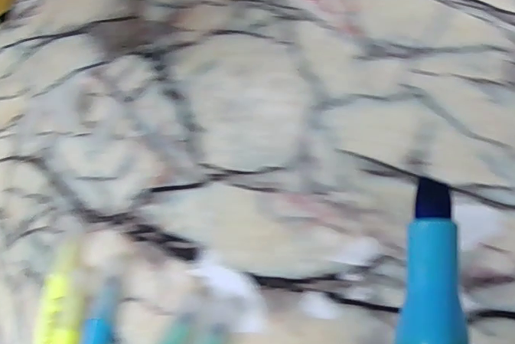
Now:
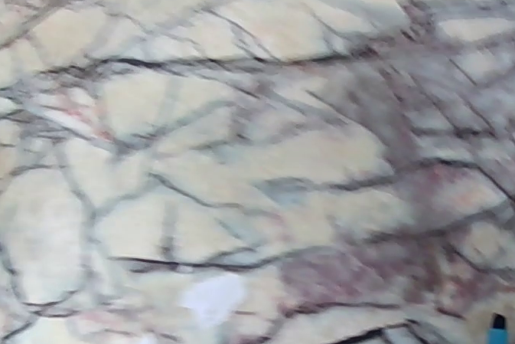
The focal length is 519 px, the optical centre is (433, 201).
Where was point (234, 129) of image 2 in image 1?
[508, 76]
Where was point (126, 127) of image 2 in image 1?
[381, 32]
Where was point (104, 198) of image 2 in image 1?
[343, 90]
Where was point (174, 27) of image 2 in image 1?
out of view
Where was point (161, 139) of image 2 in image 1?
[424, 57]
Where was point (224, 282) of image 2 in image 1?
[478, 212]
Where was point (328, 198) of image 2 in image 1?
out of view
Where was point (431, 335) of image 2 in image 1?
out of view
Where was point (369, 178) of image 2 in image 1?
out of view
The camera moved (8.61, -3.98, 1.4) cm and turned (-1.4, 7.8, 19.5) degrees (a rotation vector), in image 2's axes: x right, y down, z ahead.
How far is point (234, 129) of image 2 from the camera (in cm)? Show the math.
In image 1: (508, 76)
Lens distortion: too large to triangulate
Estimated depth ≈ 26.2 cm
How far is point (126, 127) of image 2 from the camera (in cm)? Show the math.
In image 1: (381, 32)
Lens distortion: too large to triangulate
Estimated depth ≈ 27.5 cm
